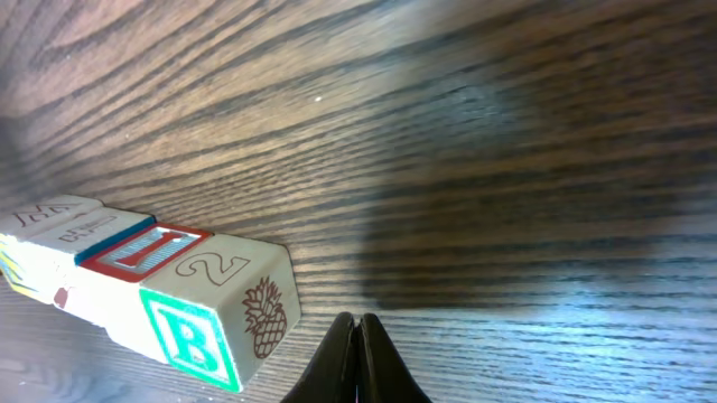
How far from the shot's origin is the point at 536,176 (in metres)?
0.072

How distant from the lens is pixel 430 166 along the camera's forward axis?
0.264ft

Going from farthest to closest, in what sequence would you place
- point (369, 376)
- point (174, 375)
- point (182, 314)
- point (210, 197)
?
1. point (174, 375)
2. point (210, 197)
3. point (182, 314)
4. point (369, 376)

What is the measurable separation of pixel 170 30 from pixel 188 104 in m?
0.020

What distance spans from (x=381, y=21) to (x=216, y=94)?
0.165 ft

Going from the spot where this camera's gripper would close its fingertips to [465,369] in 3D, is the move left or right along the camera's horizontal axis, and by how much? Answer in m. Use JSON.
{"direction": "right", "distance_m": 0.031}

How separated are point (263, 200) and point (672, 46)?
0.310 ft

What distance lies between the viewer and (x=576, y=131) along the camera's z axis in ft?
0.215

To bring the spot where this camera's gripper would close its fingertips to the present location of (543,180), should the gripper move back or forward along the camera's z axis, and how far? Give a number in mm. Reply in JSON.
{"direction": "back", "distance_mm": 23}

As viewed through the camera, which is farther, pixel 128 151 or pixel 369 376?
pixel 128 151

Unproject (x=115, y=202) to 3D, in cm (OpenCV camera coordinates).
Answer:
(-9.5, 0.1, 14.3)

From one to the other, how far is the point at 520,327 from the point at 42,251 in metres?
0.145

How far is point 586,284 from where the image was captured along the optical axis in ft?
0.249

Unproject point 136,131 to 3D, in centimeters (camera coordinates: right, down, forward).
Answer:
(-7.2, -2.3, 11.9)

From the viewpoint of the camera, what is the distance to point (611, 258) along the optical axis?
7.2cm

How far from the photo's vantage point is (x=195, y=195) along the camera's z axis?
0.120 m

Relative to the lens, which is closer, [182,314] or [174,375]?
[182,314]

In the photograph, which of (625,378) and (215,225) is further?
(215,225)

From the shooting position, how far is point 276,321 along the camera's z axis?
10.8 cm

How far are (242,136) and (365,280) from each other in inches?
2.08

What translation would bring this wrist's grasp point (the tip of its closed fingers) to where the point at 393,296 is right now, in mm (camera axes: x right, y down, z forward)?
(11, -8, 5)

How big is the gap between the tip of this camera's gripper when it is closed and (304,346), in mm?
41

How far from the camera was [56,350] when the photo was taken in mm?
260

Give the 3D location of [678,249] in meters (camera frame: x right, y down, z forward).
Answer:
(0.059, 0.009, 0.066)

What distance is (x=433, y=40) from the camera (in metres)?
0.070

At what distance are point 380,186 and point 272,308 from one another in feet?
0.162

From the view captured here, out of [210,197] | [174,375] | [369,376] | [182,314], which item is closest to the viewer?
[369,376]
